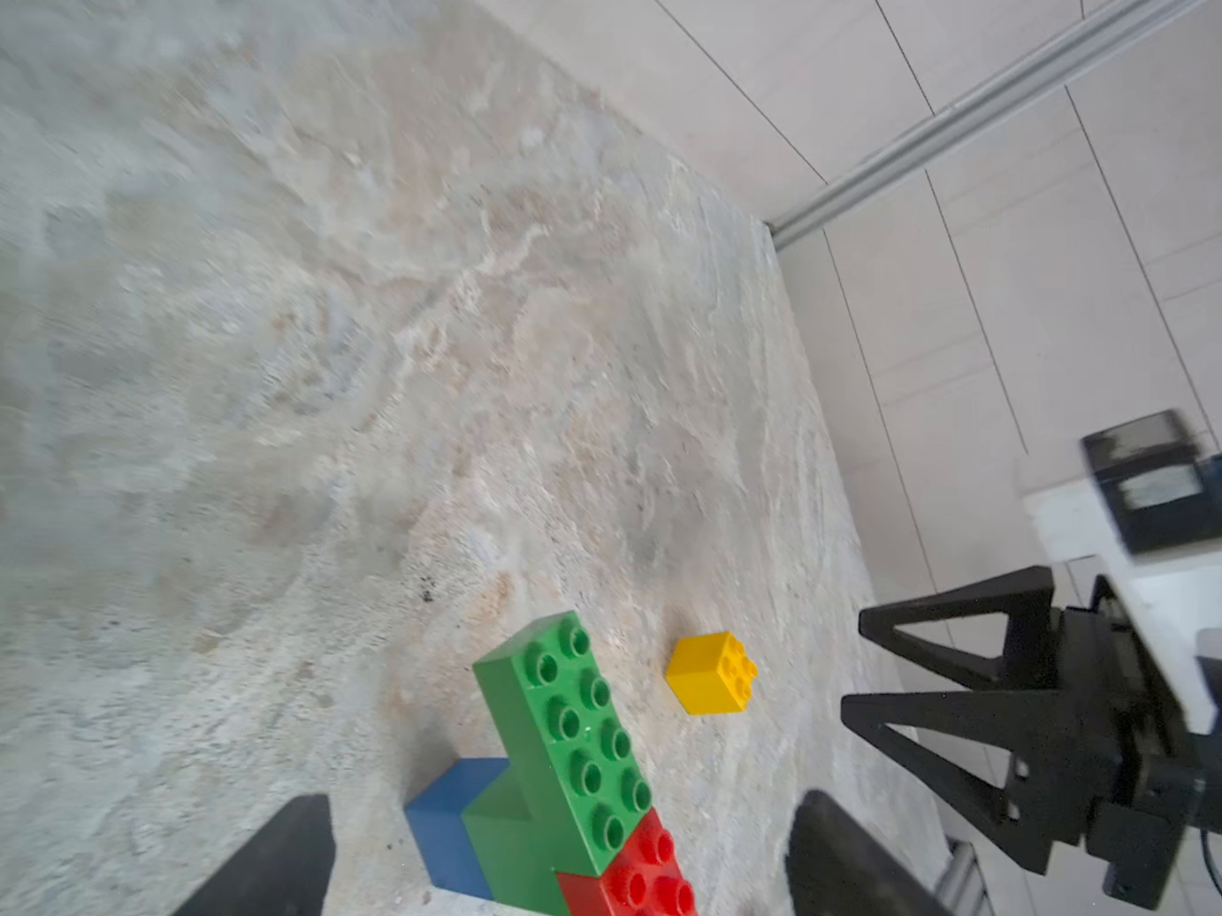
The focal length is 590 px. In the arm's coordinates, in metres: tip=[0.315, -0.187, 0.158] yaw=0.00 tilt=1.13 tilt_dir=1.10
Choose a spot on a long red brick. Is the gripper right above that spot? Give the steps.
Long red brick: at (645, 912)
Going straight down, the gripper lands at: (248, 806)
Gap right in the image: about 0.083 m
Gap up in the image: about -0.025 m
Image right, in the arm's axes = (cos(yaw), sin(yaw)) = (cos(0.00), sin(0.00)) = (1.000, 0.000)
Image up, in the arm's axes = (-sin(yaw), cos(yaw)) = (0.000, 1.000)
Move = gap right * image right + gap up * image up = 0.083 * (1.000, 0.000) + (-0.025) * (0.000, 1.000) = (0.083, -0.025) m
New position = tip + move = (0.315, -0.187) + (0.083, -0.025) = (0.398, -0.212) m
Length of the move = sqrt(0.083^2 + (-0.025)^2) = 0.087 m
Lined up (within 0.02 m)? 0.087 >= 0.02, so no
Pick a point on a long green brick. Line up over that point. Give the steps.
Long green brick: at (576, 727)
Going straight down, the gripper lands at: (248, 806)
Gap right in the image: about 0.052 m
Gap up in the image: about 0.019 m
Image right, in the arm's axes = (cos(yaw), sin(yaw)) = (cos(0.00), sin(0.00)) = (1.000, 0.000)
Image up, in the arm's axes = (-sin(yaw), cos(yaw)) = (0.000, 1.000)
Move = gap right * image right + gap up * image up = 0.052 * (1.000, 0.000) + 0.019 * (0.000, 1.000) = (0.052, 0.019) m
New position = tip + move = (0.315, -0.187) + (0.052, 0.019) = (0.367, -0.168) m
Length of the move = sqrt(0.052^2 + 0.019^2) = 0.055 m
Lined up to begin with (within 0.02 m)? 0.055 >= 0.02, so no
